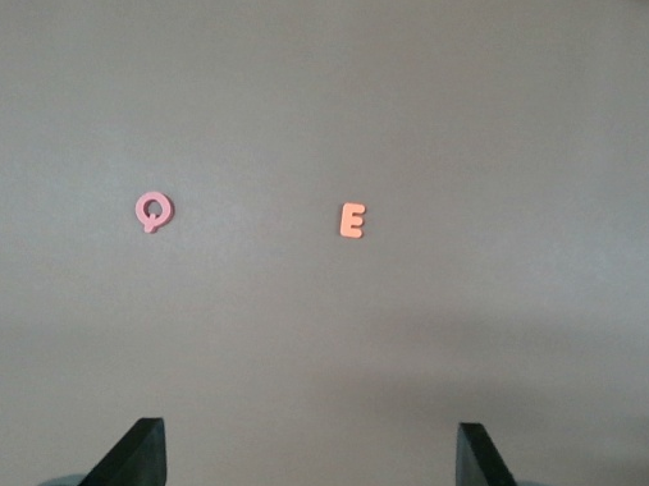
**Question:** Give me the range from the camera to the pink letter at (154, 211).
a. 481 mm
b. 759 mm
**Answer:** a. 481 mm

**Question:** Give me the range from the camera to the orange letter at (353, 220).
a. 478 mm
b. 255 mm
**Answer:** a. 478 mm

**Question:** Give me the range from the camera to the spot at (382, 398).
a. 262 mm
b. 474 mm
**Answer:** b. 474 mm

